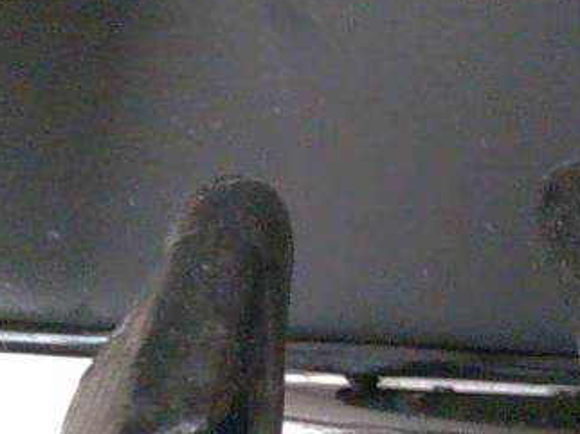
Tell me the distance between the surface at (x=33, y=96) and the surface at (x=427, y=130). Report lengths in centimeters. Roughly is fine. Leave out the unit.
16
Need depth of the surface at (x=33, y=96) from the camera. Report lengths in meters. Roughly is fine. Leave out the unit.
0.31
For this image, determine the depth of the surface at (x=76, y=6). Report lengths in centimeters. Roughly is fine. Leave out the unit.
31
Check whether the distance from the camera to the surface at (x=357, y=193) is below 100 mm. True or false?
False.
